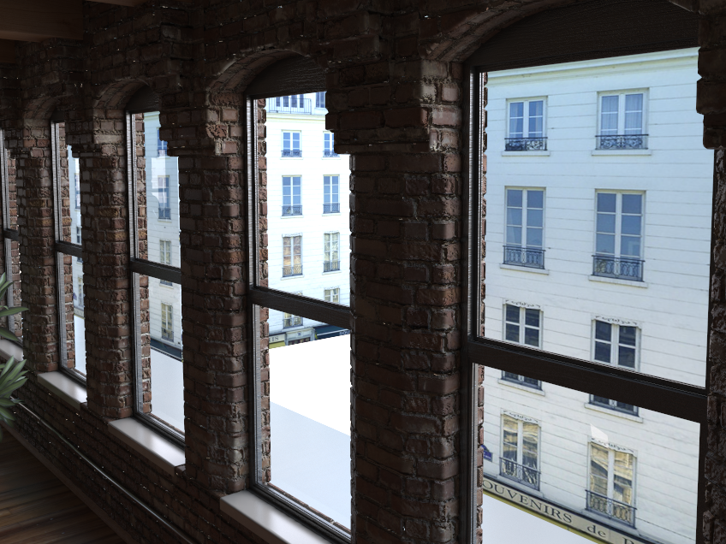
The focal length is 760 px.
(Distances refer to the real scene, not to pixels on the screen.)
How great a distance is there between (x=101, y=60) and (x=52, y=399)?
2733mm

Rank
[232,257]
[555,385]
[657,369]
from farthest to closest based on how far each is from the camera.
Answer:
[232,257]
[555,385]
[657,369]

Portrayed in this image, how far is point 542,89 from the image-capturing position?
2366 millimetres

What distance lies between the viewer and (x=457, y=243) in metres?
2.64

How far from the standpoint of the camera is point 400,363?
107 inches

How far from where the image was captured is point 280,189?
11.7 feet

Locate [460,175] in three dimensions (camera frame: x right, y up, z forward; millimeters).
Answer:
(339, 336, 2625)

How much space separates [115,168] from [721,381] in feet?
13.0

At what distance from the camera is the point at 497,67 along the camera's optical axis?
8.14 ft

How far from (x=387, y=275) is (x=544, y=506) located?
3.06ft

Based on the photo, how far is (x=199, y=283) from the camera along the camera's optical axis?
3.86 metres

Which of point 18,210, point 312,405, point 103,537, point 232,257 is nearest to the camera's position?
point 312,405

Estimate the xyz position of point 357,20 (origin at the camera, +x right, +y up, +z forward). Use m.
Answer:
(-0.02, 0.83, 2.46)

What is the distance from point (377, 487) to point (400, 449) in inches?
8.8

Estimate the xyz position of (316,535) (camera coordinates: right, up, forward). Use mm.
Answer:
(-208, -1181, 3481)

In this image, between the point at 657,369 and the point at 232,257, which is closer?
the point at 657,369

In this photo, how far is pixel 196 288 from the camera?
3.89 m

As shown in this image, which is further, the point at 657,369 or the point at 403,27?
the point at 403,27

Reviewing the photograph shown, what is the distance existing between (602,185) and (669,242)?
267 millimetres

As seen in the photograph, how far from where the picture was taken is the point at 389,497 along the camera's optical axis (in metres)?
2.85

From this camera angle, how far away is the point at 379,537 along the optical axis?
114 inches

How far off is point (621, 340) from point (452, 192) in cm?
75

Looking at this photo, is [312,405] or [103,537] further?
[103,537]
